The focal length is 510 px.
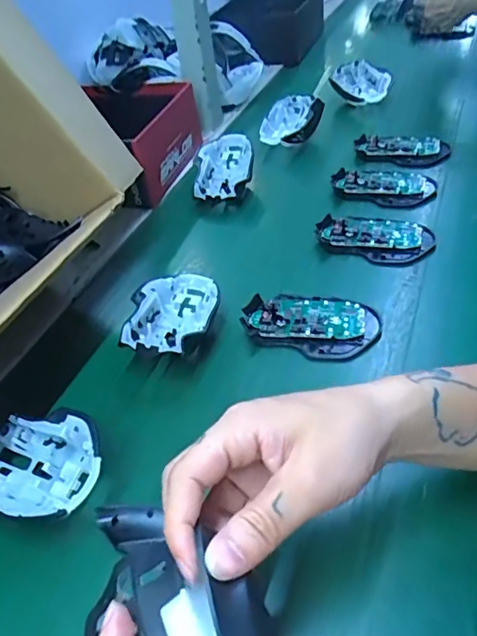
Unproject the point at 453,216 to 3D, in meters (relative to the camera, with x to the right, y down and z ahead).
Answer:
(0.230, -0.109, 0.544)

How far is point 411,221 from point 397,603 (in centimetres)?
37.3

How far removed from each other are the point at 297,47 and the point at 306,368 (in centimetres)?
87.3

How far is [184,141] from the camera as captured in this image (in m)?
0.70

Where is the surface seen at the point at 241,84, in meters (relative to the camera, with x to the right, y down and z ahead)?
(0.005, -0.377, 0.821)

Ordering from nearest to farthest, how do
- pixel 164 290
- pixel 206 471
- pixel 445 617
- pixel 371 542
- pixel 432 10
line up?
pixel 206 471
pixel 445 617
pixel 371 542
pixel 164 290
pixel 432 10

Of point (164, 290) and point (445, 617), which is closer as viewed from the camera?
point (445, 617)

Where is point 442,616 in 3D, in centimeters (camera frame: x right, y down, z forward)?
(11.4, 16.7, 28.3)

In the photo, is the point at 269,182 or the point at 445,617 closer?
the point at 445,617

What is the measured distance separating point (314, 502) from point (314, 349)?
0.698 feet

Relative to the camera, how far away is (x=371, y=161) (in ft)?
2.13

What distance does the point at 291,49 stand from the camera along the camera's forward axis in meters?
1.04

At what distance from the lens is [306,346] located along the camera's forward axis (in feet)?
1.41

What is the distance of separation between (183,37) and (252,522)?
668 millimetres

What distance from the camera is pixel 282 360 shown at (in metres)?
0.43

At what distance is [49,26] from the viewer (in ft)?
2.88

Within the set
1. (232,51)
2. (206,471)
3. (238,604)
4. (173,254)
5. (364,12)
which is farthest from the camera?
(364,12)

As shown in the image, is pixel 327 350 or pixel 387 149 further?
pixel 387 149

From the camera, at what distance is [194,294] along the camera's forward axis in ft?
1.56

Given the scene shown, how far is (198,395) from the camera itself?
43.3cm

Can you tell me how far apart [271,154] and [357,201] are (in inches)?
6.19

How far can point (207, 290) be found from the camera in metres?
0.48

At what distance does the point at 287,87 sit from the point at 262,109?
0.189 ft
